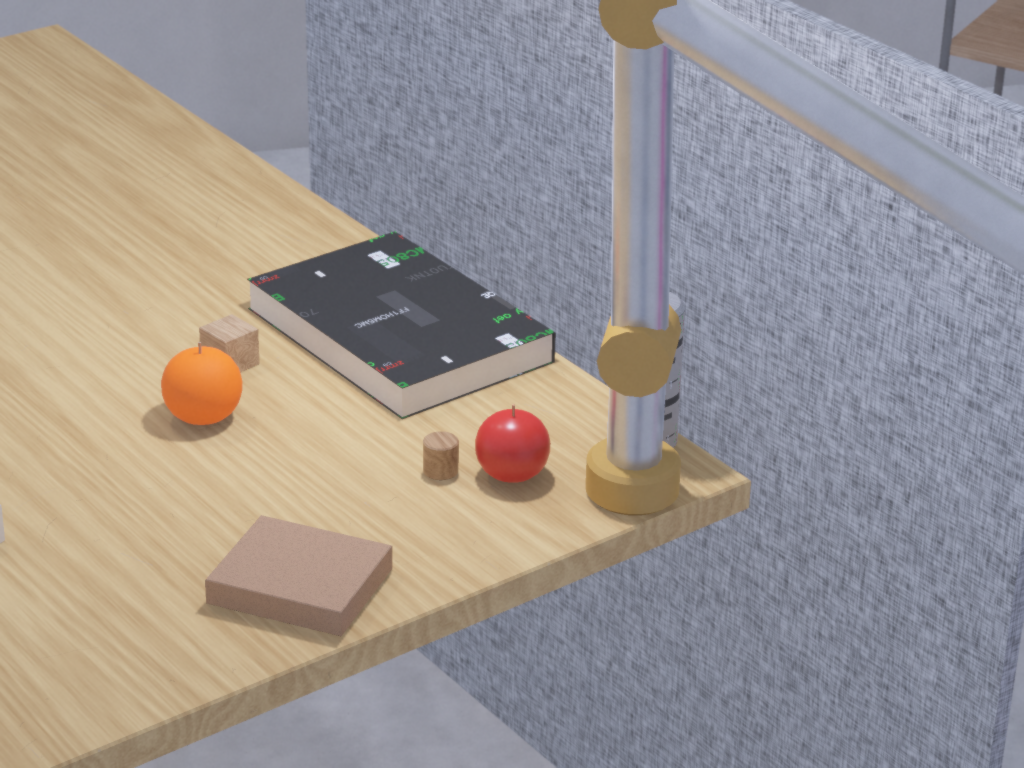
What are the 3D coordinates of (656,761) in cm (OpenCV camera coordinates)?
(17.0, 44.4, 290.3)

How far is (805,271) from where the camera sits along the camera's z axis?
241.7cm

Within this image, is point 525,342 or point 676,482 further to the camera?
point 525,342

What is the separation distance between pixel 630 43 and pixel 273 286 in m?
0.566

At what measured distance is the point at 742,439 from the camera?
2.581 m

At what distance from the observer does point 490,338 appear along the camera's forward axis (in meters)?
2.144

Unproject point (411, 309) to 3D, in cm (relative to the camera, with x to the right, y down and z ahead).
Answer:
(-8.9, -6.6, 218.7)

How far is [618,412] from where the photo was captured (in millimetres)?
1935

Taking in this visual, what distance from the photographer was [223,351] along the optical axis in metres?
2.126

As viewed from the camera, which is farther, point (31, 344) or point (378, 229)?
point (378, 229)

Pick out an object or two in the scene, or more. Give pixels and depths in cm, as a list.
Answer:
- box [299,575]: 184.3 cm
- cube [233,340]: 212.5 cm

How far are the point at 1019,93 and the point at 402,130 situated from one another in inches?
91.90

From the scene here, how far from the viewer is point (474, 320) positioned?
7.123 feet

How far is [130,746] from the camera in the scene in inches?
67.48

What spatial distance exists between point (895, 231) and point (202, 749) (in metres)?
1.265

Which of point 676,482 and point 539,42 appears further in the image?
point 539,42

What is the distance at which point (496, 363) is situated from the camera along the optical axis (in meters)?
2.129

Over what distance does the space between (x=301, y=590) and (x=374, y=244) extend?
1.798ft
